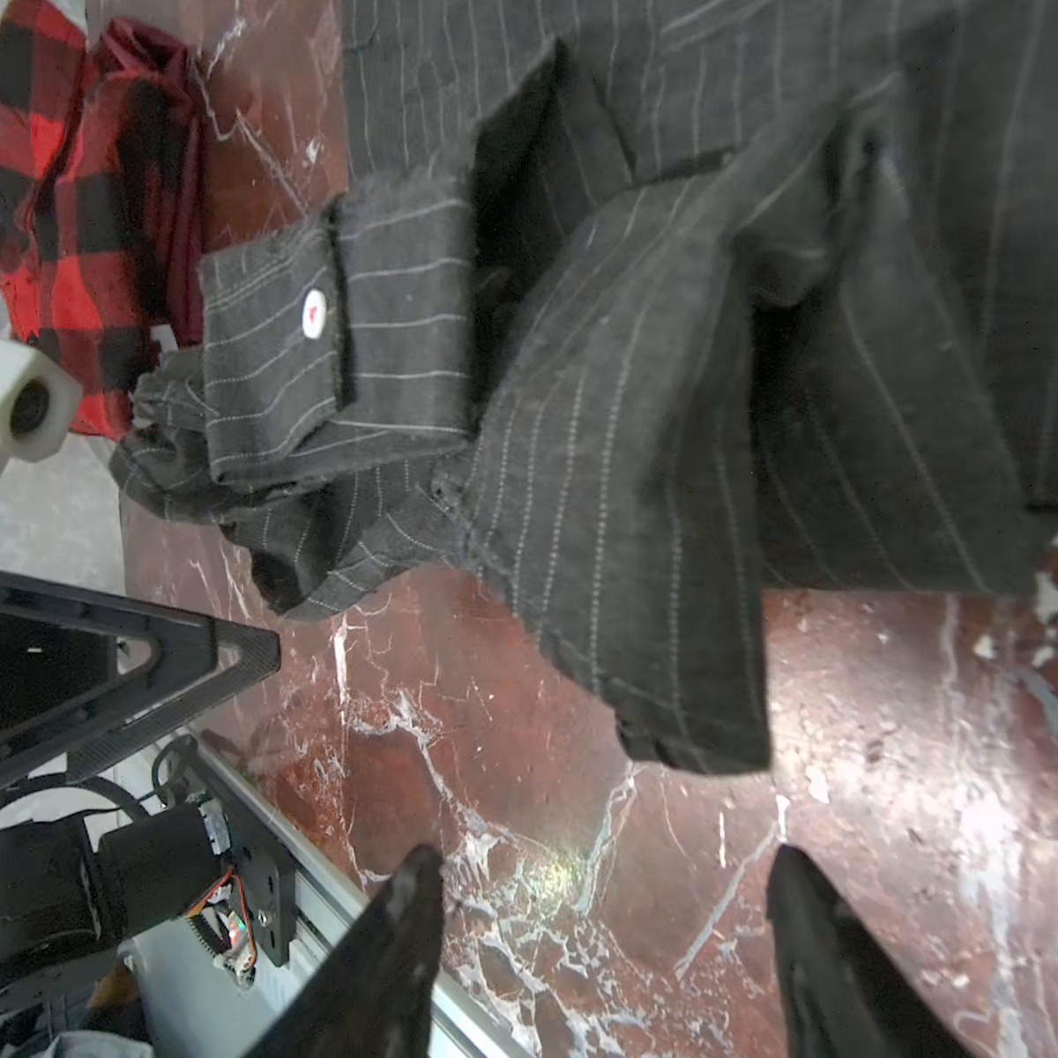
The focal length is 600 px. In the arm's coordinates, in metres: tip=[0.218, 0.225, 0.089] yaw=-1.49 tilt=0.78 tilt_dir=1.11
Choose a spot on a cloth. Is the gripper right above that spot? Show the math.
Cloth: pixel (782, 288)
Spot straight below the gripper: (790, 716)
Offset right in the picture ≈ 0.017 m
Offset up in the picture ≈ 0.087 m
Picture right, in the arm's axes = (cos(yaw), sin(yaw)) = (cos(-1.49), sin(-1.49)) = (0.081, -0.997)
Picture up, in the arm's axes = (-sin(yaw), cos(yaw)) = (0.997, 0.081)
Move = offset right · picture right + offset up · picture up = 0.017 · (0.081, -0.997) + 0.087 · (0.997, 0.081) = (0.088, -0.010) m
New position = tip + move = (0.218, 0.225) + (0.088, -0.010) = (0.306, 0.215) m
Length of the move = √(0.088² + (-0.010)²) = 0.089 m
Lined up (within 0.02 m)? 0.089 ≥ 0.02, so no
